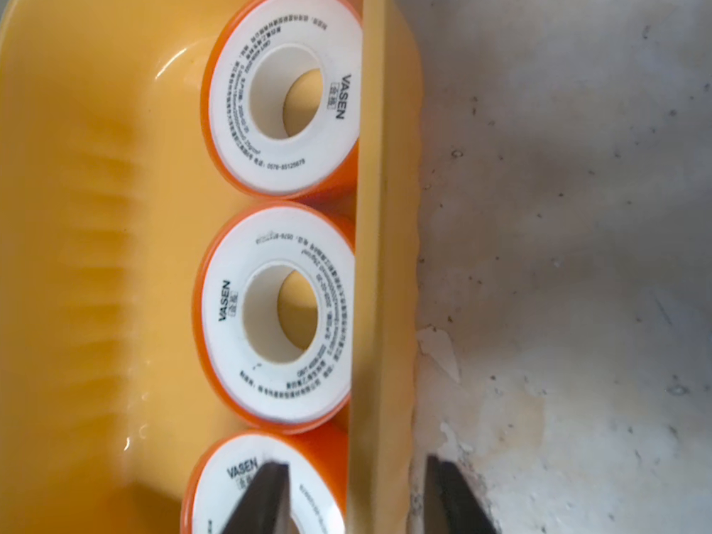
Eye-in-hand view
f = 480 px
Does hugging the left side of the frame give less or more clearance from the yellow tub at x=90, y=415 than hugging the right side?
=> less
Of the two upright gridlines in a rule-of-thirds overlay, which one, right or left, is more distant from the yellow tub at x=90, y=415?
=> right
